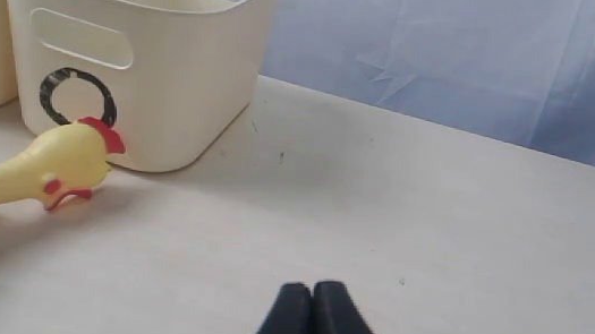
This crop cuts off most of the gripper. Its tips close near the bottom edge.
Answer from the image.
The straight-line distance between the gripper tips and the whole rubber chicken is 0.311 meters.
